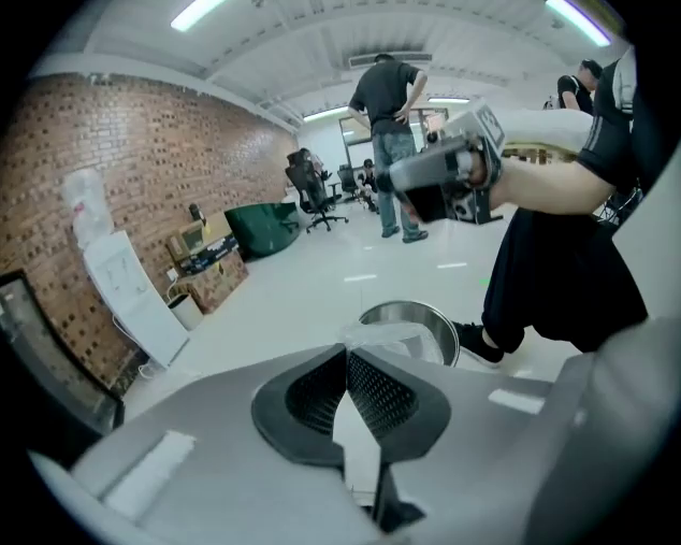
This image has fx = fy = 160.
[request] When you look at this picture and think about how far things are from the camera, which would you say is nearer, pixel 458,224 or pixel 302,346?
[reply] pixel 302,346
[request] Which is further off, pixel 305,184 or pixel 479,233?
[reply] pixel 305,184
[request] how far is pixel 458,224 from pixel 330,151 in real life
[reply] 4.49 m
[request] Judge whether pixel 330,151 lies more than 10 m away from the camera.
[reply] no
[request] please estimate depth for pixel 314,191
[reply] 2.13 m
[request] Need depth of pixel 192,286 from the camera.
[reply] 1.01 m
